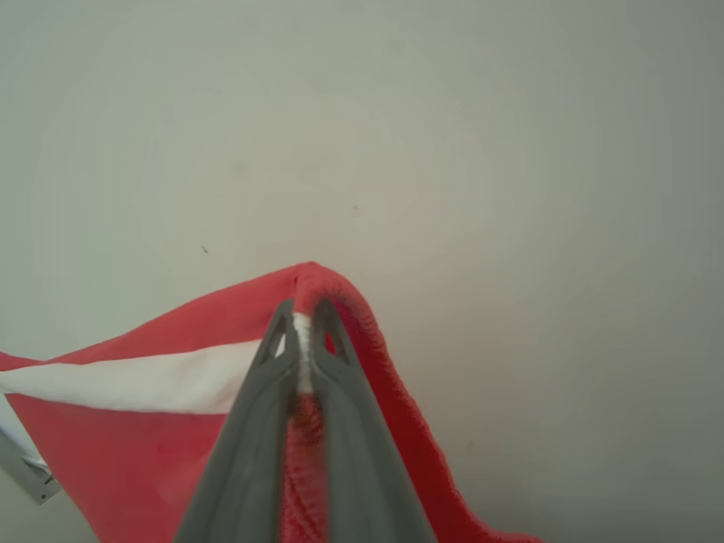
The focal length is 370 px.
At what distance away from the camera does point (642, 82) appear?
206 mm

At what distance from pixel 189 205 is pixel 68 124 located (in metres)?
0.160

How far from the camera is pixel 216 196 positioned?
338 mm

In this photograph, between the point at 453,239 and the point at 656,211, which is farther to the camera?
the point at 453,239

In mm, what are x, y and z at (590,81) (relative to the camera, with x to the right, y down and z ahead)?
(121, -101, 214)

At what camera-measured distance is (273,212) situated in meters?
0.323

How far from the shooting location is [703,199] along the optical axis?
21.5cm

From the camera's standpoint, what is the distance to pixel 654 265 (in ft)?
0.773

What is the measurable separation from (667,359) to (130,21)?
47.7 cm

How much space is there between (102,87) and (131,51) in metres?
0.052

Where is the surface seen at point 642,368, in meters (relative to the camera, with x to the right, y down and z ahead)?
(0.189, 0.066, 0.260)

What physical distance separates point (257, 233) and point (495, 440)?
285mm

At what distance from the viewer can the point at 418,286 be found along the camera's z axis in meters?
0.300

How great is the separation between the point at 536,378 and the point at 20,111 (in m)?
0.573

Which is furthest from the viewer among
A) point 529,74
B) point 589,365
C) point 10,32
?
point 10,32

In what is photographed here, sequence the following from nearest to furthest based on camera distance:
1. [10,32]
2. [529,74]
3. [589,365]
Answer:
[529,74] < [589,365] < [10,32]

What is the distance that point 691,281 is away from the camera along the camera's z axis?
0.759 ft

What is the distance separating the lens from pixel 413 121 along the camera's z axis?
0.833ft

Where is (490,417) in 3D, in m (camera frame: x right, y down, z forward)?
(0.111, 0.126, 0.322)

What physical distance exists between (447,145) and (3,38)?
451mm

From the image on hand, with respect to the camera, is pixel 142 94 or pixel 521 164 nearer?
pixel 521 164

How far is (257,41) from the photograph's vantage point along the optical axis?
27.2 cm

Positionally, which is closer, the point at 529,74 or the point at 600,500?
the point at 529,74
